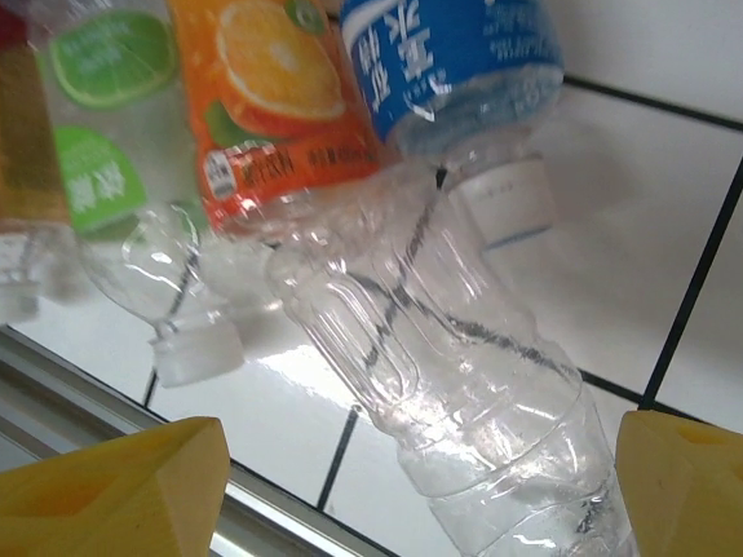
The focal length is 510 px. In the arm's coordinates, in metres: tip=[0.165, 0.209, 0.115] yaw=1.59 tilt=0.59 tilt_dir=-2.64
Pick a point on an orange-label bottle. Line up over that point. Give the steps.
Orange-label bottle: pixel (278, 123)
Spot straight below the gripper: (474, 385)
Offset right in the picture: about -0.057 m
Offset up in the picture: about 0.079 m
Picture right, in the arm's axes = (cos(yaw), sin(yaw)) = (cos(1.59), sin(1.59)) = (-0.019, 1.000)
Picture up, in the arm's axes = (-sin(yaw), cos(yaw)) = (-1.000, -0.019)
Move = offset right * picture right + offset up * picture up = -0.057 * (-0.019, 1.000) + 0.079 * (-1.000, -0.019) = (-0.078, -0.059) m
Target = tip + move = (0.165, 0.209) + (-0.078, -0.059) = (0.087, 0.150) m
Length of the move = sqrt((-0.078)^2 + (-0.059)^2) = 0.098 m
Already lined up (within 0.02 m)? 0.098 >= 0.02, so no
